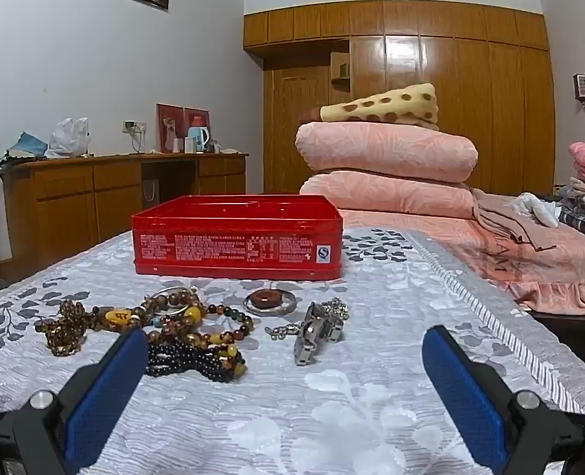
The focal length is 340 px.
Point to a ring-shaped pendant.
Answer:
(269, 301)

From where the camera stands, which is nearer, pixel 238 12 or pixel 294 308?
pixel 294 308

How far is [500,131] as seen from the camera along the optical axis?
2.875 meters

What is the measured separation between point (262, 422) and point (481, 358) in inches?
6.13

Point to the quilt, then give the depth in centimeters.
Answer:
(312, 451), 13.3 centimeters

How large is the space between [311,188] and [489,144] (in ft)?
8.986

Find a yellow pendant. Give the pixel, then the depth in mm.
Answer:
[118,317], 249 mm

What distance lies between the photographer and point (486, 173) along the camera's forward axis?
303.1cm

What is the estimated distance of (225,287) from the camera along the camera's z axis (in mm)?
347

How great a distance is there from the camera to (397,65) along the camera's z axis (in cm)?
311.0

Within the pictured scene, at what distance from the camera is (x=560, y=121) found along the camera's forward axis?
248.1 cm

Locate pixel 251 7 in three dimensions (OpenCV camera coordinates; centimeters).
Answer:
(-50.4, -289.6, 350.3)

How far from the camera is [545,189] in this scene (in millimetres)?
2793

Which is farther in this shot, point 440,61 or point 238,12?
point 238,12

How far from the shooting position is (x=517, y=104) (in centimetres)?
273.6

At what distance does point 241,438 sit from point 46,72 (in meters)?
2.358

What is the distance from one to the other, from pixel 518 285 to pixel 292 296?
80.2 cm

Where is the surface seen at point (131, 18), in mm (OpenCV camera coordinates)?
(-1286, -1762, 2060)

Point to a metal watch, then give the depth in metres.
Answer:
[316, 331], 0.223 metres

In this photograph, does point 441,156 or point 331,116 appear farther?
point 331,116

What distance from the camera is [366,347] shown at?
0.232 metres

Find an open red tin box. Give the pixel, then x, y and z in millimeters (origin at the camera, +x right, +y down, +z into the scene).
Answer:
[238, 236], at (-58, -1, 360)
